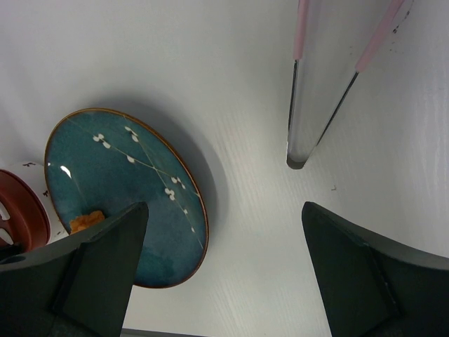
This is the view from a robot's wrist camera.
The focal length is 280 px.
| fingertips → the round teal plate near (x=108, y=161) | 20.3 centimetres. |
